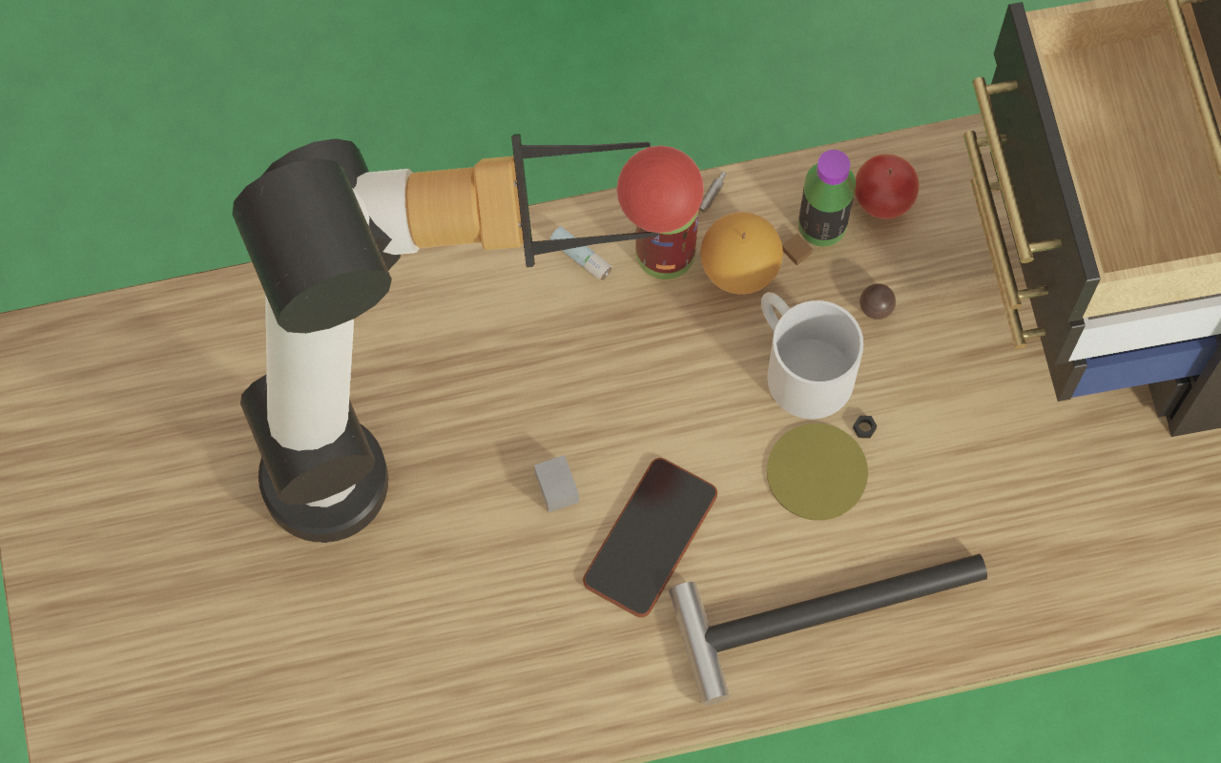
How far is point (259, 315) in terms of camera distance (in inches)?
93.59

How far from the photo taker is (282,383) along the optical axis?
201.1 centimetres

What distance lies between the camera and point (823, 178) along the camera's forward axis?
2285 millimetres

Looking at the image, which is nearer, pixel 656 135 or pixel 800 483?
pixel 800 483

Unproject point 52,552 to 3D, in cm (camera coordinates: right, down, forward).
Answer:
(-51.9, 15.9, 229.4)

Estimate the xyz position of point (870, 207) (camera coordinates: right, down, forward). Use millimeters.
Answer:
(250, -168, 2376)

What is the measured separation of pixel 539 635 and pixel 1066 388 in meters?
0.53

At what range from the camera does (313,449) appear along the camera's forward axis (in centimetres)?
212.8

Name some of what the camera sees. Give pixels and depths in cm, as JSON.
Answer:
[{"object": "mug", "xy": [812, 356], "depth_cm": 235.6}]

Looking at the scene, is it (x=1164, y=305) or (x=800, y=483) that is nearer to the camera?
(x=1164, y=305)

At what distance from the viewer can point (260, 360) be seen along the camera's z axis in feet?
7.75

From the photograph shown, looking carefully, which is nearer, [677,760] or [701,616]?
[701,616]

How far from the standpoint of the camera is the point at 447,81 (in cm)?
331.8

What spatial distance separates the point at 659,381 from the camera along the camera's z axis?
7.718ft

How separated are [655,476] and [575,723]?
0.24 meters

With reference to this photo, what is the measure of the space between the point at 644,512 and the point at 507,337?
22.1 centimetres

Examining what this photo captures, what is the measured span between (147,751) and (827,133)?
1.44 meters

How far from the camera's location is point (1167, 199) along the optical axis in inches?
81.24
